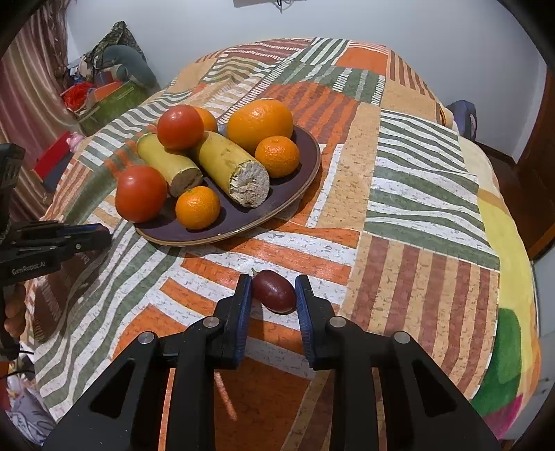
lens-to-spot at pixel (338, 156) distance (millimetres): 186
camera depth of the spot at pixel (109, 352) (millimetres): 97
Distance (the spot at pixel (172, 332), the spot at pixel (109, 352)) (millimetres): 56
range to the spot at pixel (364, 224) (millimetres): 136
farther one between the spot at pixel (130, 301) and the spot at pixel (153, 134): spot at pixel (153, 134)
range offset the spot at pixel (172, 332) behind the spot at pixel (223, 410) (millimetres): 33
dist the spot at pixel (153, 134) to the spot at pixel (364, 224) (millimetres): 242
